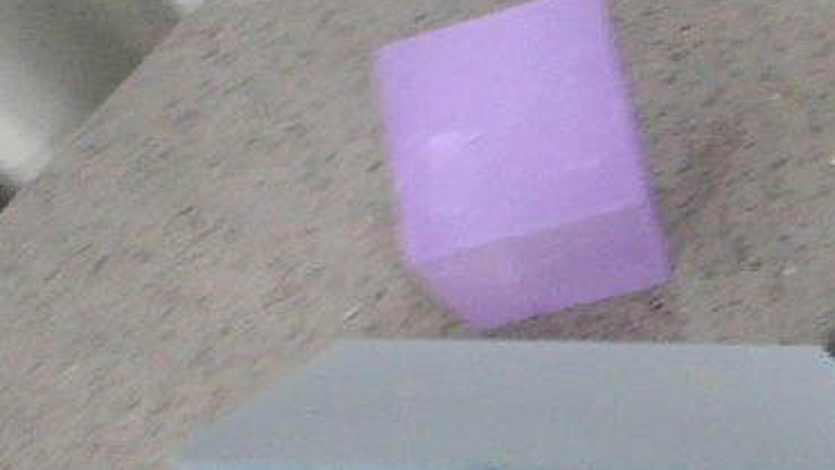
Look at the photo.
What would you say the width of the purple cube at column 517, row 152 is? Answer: ~0.060 metres.
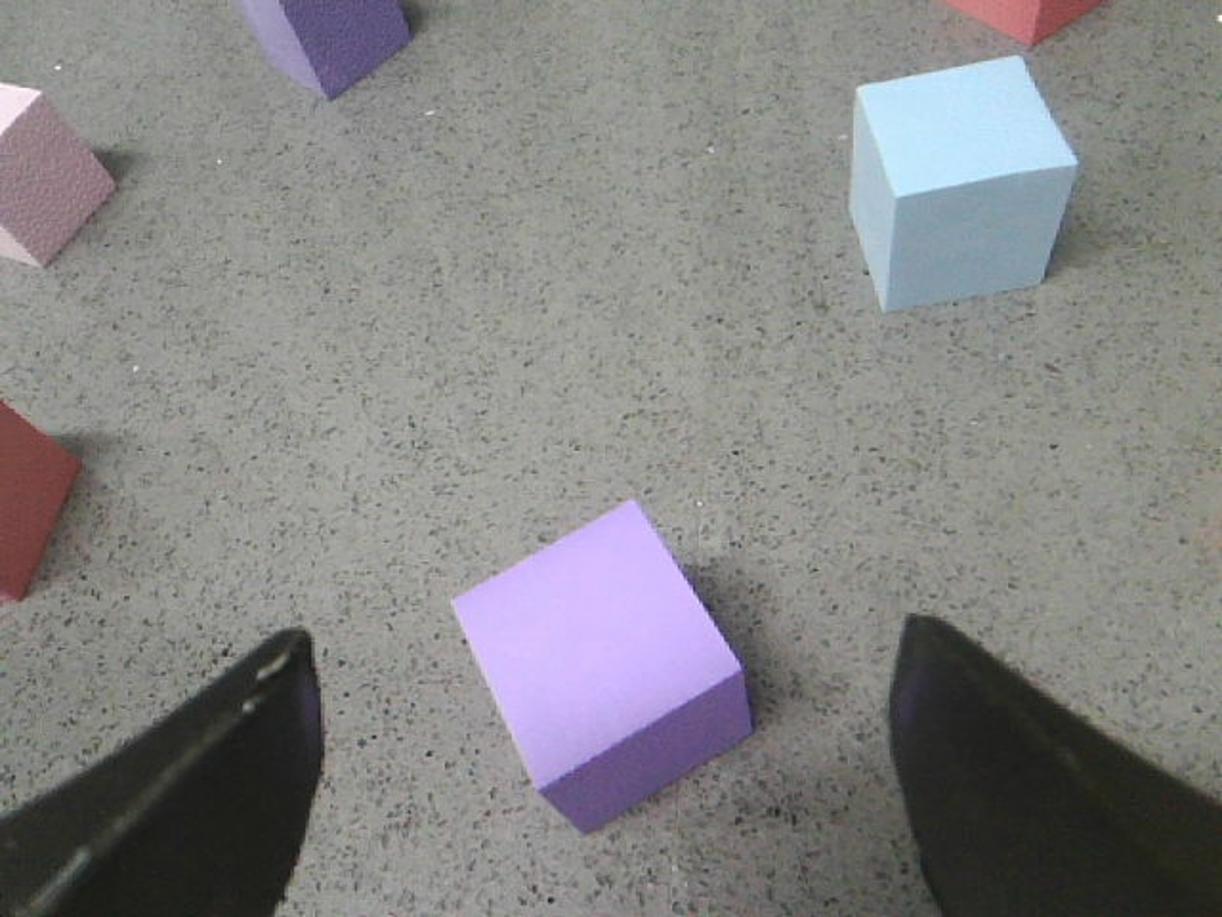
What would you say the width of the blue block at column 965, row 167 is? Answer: ~0.088 metres.
